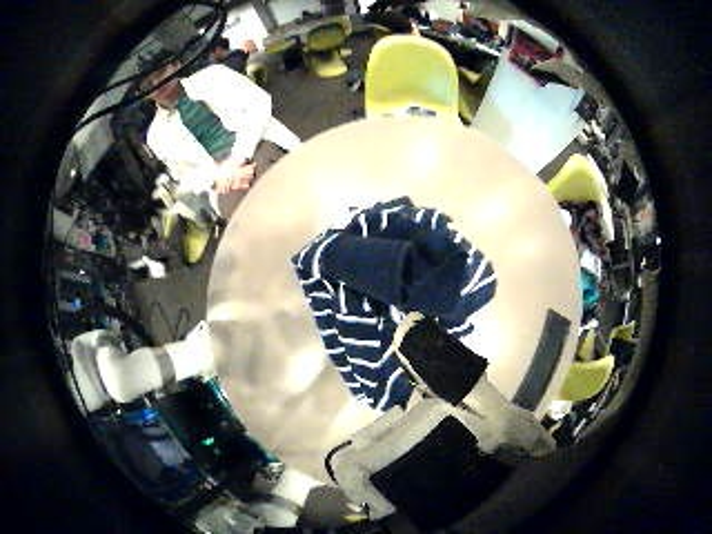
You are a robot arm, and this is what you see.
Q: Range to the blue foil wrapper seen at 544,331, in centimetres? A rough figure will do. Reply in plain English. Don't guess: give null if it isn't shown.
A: null
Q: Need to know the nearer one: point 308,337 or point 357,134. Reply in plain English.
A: Of point 308,337 and point 357,134, the camera is closer to point 308,337.
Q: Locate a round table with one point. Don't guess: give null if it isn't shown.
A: 268,334
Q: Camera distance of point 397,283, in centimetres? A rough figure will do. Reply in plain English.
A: The distance between the camera and point 397,283 comes out to 11cm.
